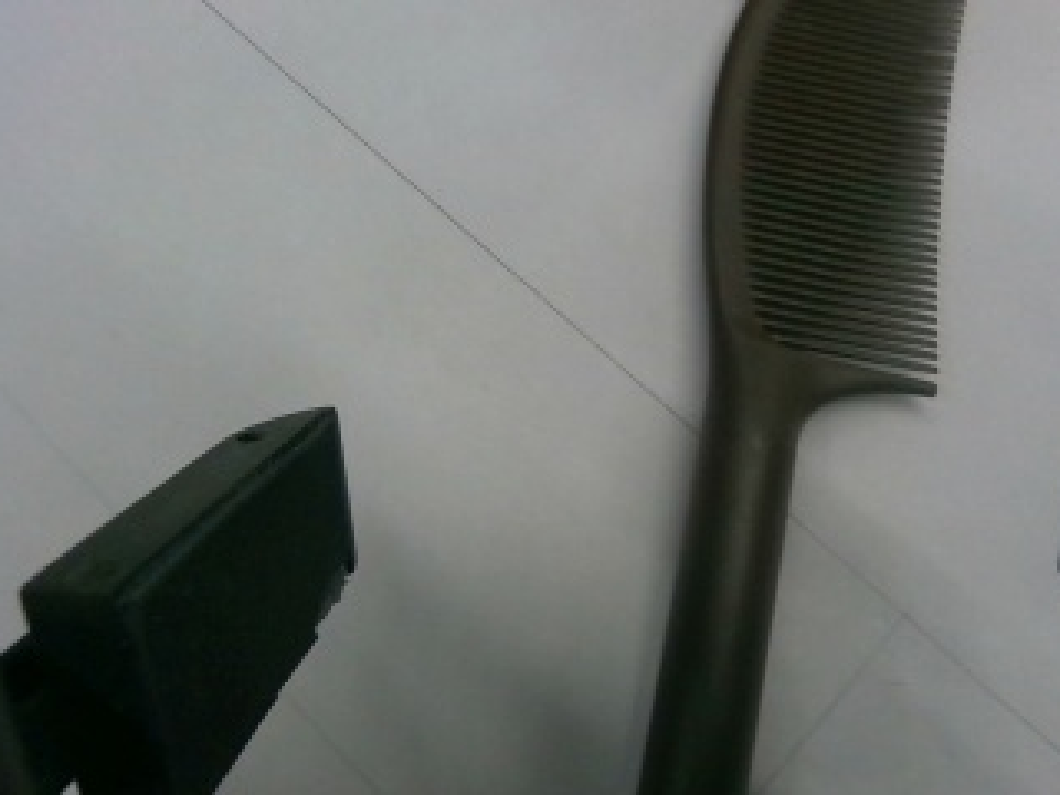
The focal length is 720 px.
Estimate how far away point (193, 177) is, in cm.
16.0
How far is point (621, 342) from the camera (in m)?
0.151
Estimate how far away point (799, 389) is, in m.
0.142
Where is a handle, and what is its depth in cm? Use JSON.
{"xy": [730, 564], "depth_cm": 13.2}
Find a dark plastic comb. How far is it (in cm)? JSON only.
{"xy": [826, 140], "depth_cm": 15.7}
